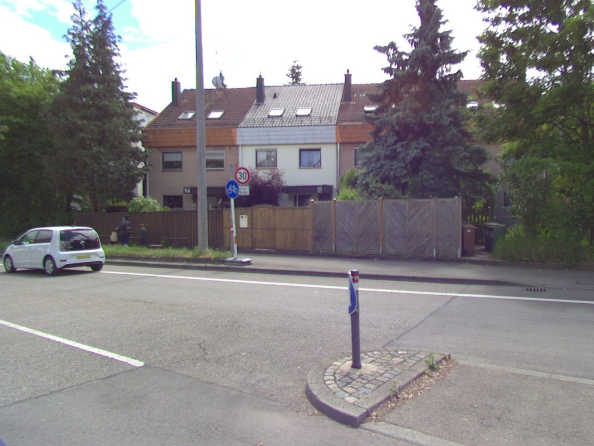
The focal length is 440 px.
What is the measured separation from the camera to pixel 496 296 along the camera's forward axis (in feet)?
27.8

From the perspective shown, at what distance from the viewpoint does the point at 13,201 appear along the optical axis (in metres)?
28.8

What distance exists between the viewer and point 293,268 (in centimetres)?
1331

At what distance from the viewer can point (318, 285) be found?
10.6m

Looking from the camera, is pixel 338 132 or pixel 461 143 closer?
pixel 461 143

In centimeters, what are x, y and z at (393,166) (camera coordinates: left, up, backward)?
(-346, 196, -1546)

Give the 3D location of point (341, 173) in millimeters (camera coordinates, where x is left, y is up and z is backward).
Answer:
(-2721, 2871, -26376)

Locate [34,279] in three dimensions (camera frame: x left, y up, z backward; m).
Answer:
(7.60, -1.60, -13.61)

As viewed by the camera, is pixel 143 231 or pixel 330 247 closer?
pixel 330 247

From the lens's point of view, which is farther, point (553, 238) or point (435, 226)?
point (435, 226)

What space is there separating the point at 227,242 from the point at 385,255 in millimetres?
7413

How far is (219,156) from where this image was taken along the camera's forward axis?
27.9 meters

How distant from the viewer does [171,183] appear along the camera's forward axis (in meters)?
28.6

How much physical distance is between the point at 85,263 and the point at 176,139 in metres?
16.0

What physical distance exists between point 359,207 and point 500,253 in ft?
15.8

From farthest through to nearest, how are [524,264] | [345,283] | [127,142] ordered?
1. [127,142]
2. [524,264]
3. [345,283]

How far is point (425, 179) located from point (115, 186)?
18.5 meters

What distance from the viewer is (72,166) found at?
81.3ft

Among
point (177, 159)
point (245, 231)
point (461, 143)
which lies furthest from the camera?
point (177, 159)

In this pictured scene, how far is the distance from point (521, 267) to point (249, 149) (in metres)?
19.1

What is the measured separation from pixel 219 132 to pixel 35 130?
10.8 m

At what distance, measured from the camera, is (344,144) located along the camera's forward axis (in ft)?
86.2

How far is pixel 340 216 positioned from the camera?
1549 centimetres
